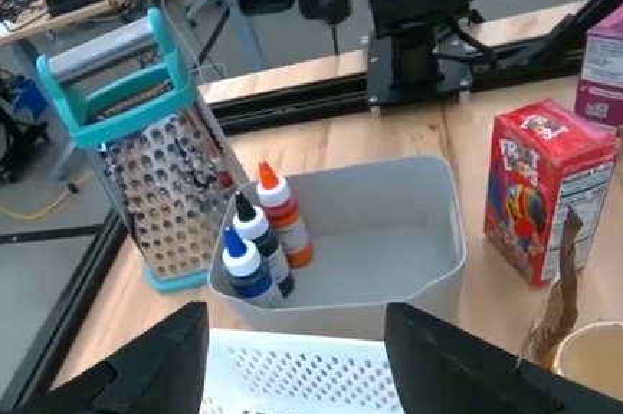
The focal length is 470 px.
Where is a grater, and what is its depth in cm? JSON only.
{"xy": [143, 127], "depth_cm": 38.7}
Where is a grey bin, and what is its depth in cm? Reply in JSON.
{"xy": [379, 207], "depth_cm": 44.4}
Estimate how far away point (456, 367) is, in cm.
7.4
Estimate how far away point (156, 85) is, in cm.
41.3
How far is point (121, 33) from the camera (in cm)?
37.4
